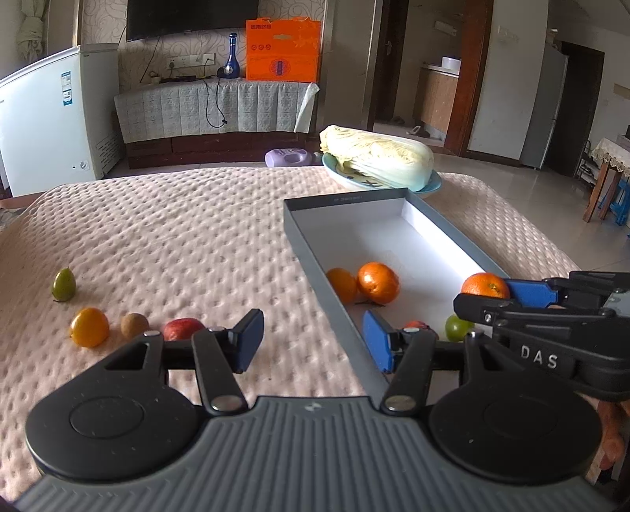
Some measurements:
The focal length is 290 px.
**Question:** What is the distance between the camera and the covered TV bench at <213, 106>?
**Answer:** ~147.2 cm

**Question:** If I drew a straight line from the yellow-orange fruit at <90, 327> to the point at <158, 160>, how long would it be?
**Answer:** ~173.4 cm

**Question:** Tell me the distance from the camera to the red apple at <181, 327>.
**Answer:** ~19.1 cm

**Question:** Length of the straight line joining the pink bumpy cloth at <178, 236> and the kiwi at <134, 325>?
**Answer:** ~15.3 cm

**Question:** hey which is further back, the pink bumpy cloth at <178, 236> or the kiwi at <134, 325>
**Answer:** The pink bumpy cloth

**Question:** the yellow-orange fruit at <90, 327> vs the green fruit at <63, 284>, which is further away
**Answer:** The green fruit

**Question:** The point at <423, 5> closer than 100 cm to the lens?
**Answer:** No

